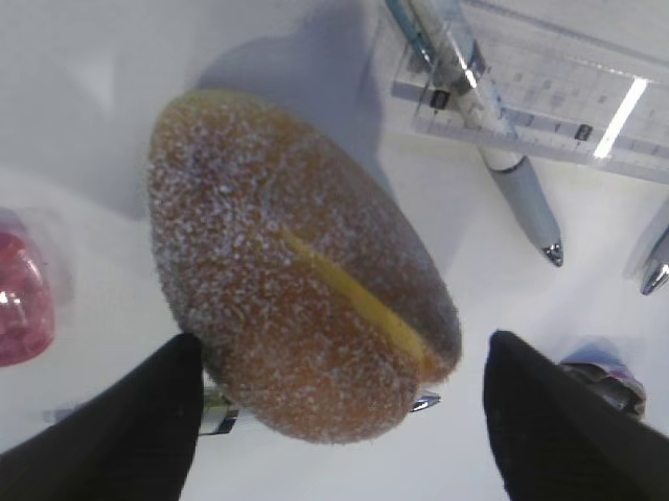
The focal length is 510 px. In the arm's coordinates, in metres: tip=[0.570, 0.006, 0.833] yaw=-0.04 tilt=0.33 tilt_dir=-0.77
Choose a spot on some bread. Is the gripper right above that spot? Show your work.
Bread: pixel (298, 304)
Spot straight below the gripper: (344, 368)
Error right in the picture: about -0.011 m
Error up in the picture: about 0.024 m
Picture right, in the arm's axes = (cos(yaw), sin(yaw)) = (cos(-0.04), sin(-0.04)) = (0.999, -0.040)
Picture up, in the arm's axes = (-sin(yaw), cos(yaw)) = (0.040, 0.999)
Move = error right * picture right + error up * picture up = -0.011 * (0.999, -0.040) + 0.024 * (0.040, 0.999) = (-0.010, 0.024) m
Target = tip + move = (0.570, 0.006) + (-0.010, 0.024) = (0.560, 0.030) m
Length of the move = sqrt((-0.010)^2 + 0.024^2) = 0.026 m
Lined up (within 0.02 m)? 0.026 >= 0.02, so no
